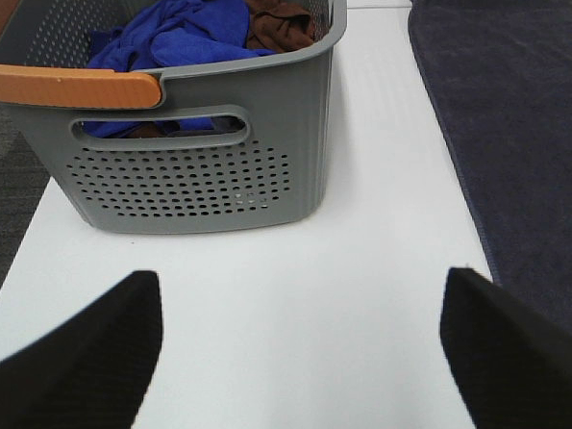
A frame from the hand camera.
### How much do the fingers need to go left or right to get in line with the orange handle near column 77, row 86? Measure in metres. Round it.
Left: 0.13 m

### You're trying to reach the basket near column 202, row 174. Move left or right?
Left

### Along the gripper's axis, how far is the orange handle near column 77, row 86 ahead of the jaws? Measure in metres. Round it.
0.19 m

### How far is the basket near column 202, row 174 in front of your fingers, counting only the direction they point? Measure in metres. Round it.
0.24 m

